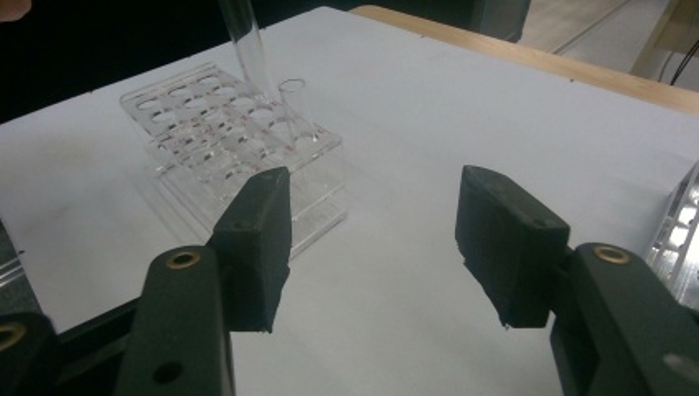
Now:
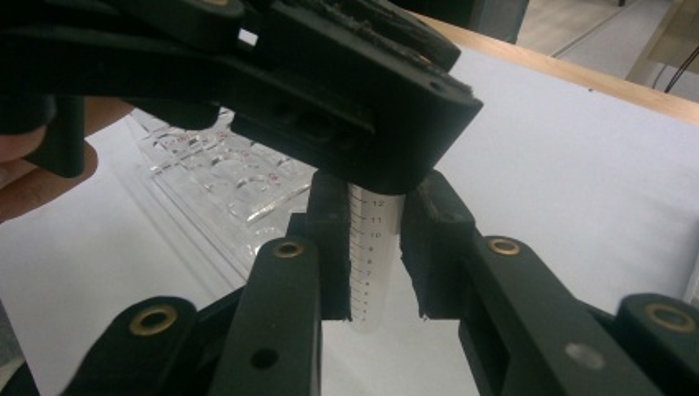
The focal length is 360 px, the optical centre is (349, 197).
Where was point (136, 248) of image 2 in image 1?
[144, 238]
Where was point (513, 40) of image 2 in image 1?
[516, 36]
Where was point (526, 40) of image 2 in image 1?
[532, 34]
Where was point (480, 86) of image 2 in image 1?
[464, 81]
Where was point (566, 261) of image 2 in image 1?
hidden
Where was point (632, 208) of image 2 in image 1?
[601, 189]
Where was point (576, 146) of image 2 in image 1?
[552, 133]
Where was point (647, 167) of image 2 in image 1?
[619, 151]
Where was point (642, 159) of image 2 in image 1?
[615, 143]
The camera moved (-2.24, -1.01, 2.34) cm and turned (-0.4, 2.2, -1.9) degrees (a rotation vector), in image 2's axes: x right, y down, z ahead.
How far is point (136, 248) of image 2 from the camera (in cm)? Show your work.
In image 1: (144, 238)
Lens distortion: small
Without the rotation = (144, 238) rotated by (0.4, -2.2, 1.9) degrees = (124, 229)
Disparity in y = 229 - 248 = -19 px
Pixels from centre = 229 - 197 = 32 px
Depth = (focal length * move down - pixels from centre * move ahead) / disparity = (360 * (-1.01) - 32 * 2.34) / (-19) = (-363.6 - 74.88) / (-19) = -438.48 / (-19) = 23.1 cm
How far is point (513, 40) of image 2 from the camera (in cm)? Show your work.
In image 1: (516, 36)
Lens distortion: small
Without the rotation = (516, 36) rotated by (0.4, -2.2, 1.9) degrees = (505, 41)
Disparity in x = 505 - 513 = -8 px, too small to triangulate
Depth: about 190.4 cm
